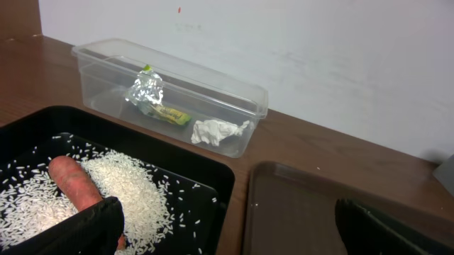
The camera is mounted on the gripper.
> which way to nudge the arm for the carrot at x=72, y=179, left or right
left
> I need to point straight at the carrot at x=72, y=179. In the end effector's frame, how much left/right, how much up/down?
16.8 cm left, then 8.6 cm down
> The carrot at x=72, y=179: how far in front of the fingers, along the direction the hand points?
12.5 cm
